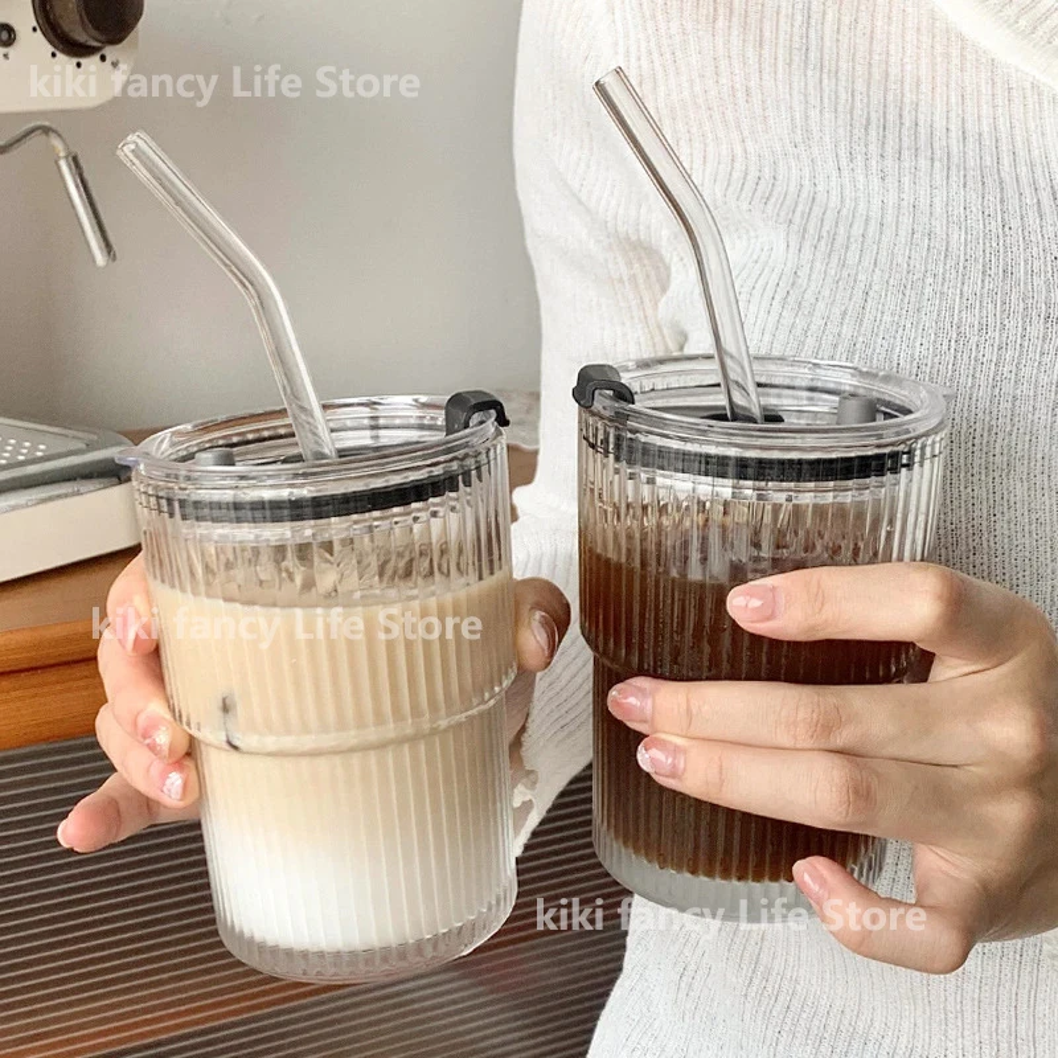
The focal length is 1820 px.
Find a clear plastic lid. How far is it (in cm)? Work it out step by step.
Position in the image: (320, 488)
Endpoints: (138, 480), (500, 435)
Size in the image = √((500 - 138)² + (480 - 435)²) = 365 px
Real size ≈ 8.5 cm
Distance from the camera = focal length · real size / size in the image = 1820 · 8.5 / 365 = 42.4 cm
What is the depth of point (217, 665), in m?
0.43
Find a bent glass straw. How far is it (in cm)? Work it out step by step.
Position in the image: (696, 236)
Endpoints: (619, 66), (762, 421)
Size in the image = √((762 - 619)² + (421 - 66)²) = 383 px
Real size ≈ 9.4 cm
Distance from the camera = focal length · real size / size in the image = 1820 · 9.4 / 383 = 44.7 cm
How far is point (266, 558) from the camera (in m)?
0.42
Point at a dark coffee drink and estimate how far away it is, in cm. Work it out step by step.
Position in the image: (717, 542)
Endpoints: (681, 907), (773, 360)
Size in the image = √((773 - 681)² + (907 - 360)²) = 555 px
Real size ≈ 13.5 cm
Distance from the camera = focal length · real size / size in the image = 1820 · 13.5 / 555 = 44.3 cm
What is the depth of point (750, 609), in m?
0.41
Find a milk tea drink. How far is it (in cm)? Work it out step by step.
Position in the image: (341, 680)
Endpoints: (329, 410), (373, 977)
Size in the image = √((373 - 329)² + (977 - 410)²) = 569 px
Real size ≈ 13.7 cm
Distance from the camera = focal length · real size / size in the image = 1820 · 13.7 / 569 = 43.8 cm
